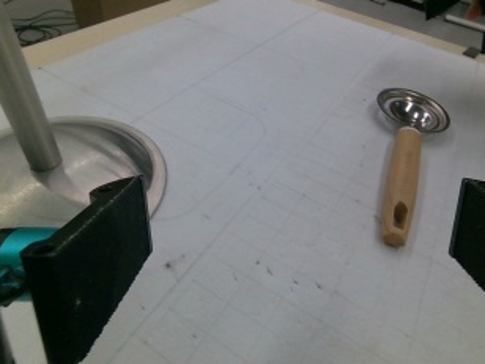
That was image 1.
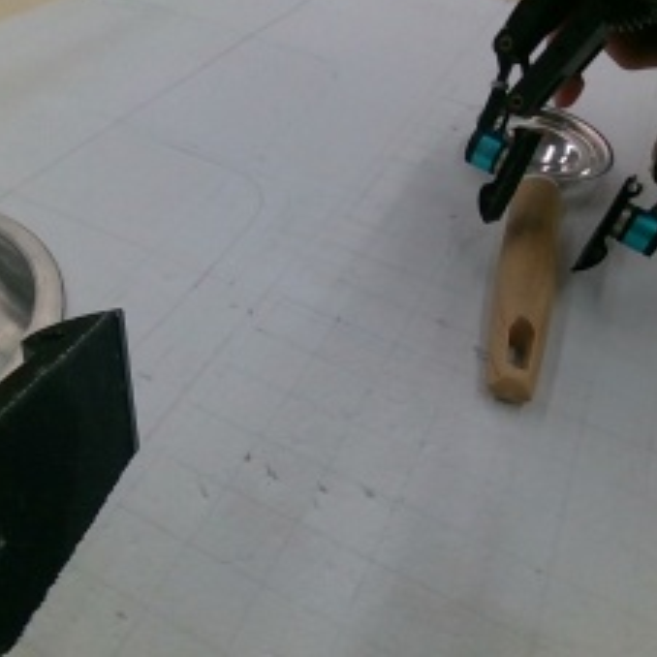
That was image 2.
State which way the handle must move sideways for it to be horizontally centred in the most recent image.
left

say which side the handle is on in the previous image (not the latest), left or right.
right

